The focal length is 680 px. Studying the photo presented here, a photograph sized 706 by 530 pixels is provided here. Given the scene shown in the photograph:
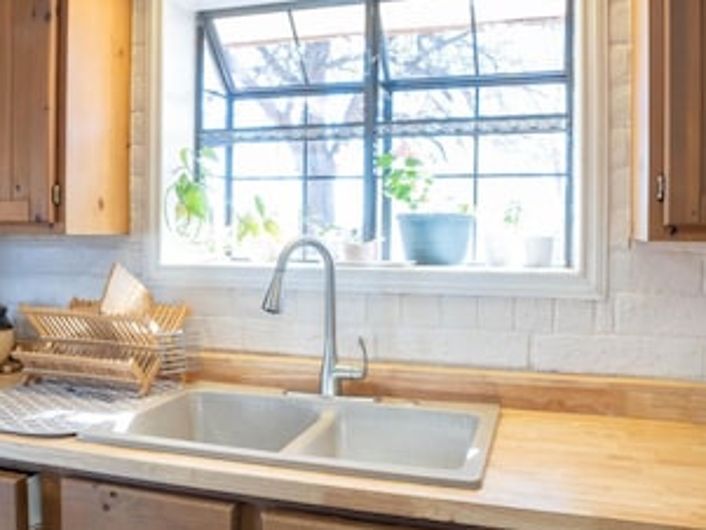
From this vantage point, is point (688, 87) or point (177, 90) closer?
point (688, 87)

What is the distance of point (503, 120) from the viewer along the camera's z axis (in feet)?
6.82

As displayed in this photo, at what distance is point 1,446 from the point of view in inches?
56.0

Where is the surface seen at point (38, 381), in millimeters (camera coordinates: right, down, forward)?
(-894, 327, 1908)

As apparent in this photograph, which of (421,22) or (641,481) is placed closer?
(641,481)

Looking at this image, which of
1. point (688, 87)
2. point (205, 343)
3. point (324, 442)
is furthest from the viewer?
point (205, 343)

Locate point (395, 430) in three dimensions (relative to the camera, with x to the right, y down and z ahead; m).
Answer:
(0.10, 0.41, 1.73)

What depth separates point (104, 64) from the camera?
1963 millimetres

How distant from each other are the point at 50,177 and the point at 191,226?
491 millimetres

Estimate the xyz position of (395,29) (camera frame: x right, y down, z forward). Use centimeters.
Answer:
(13, -75, 215)

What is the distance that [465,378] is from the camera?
1.79 m

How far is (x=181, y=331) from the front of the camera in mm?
1945

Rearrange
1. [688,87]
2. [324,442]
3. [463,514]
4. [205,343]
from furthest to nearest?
[205,343]
[324,442]
[688,87]
[463,514]

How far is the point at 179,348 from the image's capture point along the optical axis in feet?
6.29

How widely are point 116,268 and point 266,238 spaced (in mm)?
477

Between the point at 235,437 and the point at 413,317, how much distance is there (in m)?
0.58

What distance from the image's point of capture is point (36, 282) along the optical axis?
222 cm

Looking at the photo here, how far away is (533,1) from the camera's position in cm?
204

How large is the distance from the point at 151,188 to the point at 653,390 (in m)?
1.50

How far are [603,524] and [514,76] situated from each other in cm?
138

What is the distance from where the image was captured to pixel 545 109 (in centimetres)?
205

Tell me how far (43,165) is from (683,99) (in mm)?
1553

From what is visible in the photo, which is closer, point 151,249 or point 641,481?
point 641,481
